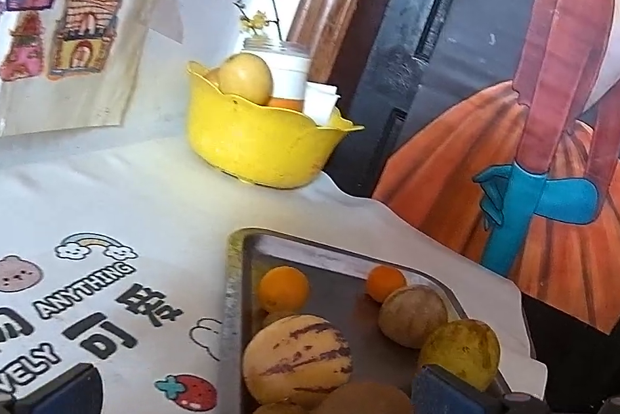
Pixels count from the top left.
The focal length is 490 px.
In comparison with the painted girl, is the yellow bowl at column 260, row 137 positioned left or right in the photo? left
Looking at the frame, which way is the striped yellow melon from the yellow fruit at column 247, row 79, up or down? down
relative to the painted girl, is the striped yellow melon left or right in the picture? left
